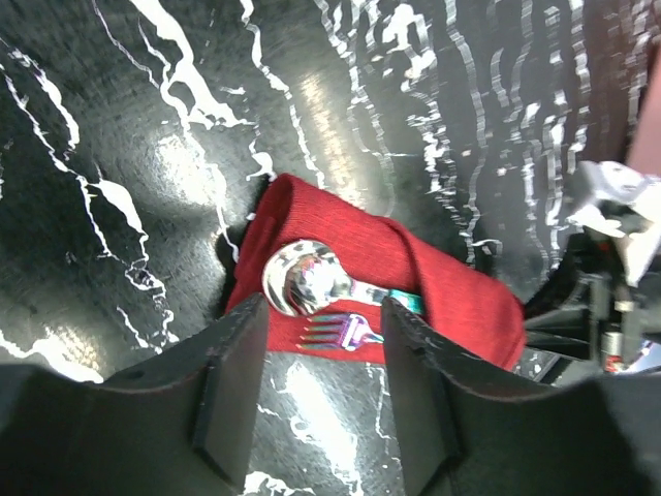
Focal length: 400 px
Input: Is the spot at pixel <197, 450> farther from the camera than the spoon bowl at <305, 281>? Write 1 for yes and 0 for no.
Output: 0
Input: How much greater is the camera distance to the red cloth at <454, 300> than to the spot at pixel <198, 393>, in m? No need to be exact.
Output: 0.21 m
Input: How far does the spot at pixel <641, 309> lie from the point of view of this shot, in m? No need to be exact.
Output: 0.27 m
